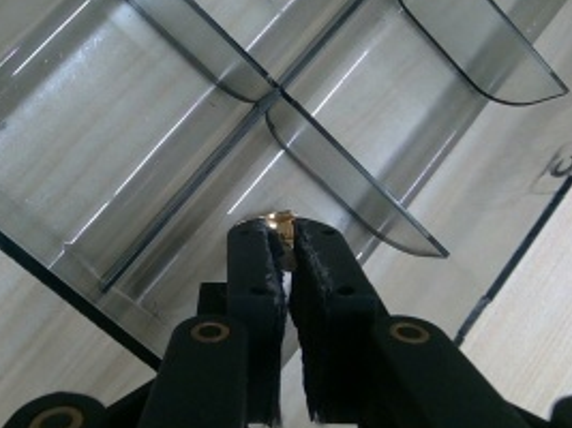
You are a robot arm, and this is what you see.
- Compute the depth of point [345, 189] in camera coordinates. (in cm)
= 13.5
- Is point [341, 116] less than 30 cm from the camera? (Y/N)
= Y
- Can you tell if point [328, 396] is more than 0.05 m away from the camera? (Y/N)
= Y
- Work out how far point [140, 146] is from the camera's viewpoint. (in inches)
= 4.8
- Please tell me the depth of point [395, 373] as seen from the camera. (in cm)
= 6.6
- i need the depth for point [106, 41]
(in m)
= 0.119
